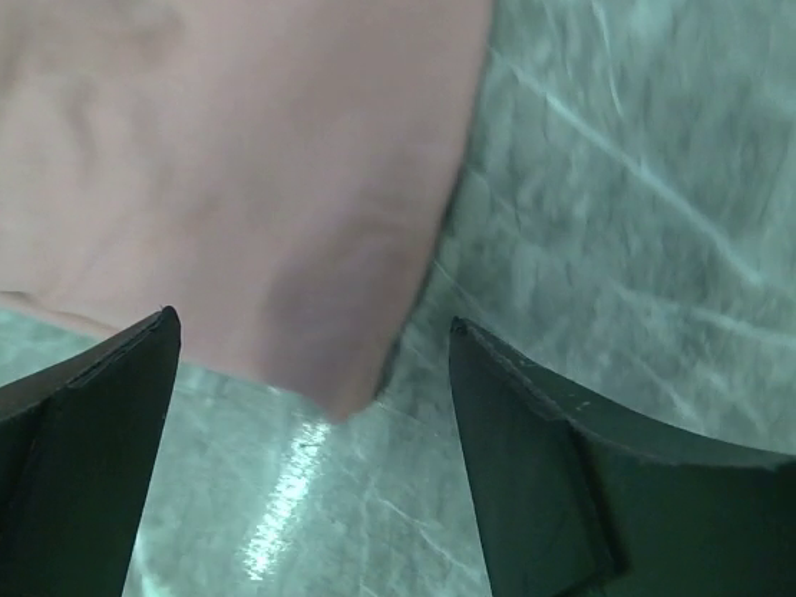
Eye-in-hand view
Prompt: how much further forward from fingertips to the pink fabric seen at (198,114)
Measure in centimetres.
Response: 12.3

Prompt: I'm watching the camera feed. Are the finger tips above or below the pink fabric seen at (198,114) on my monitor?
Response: below

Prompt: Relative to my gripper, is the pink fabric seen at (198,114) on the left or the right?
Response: left

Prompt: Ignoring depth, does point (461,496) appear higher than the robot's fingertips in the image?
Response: no

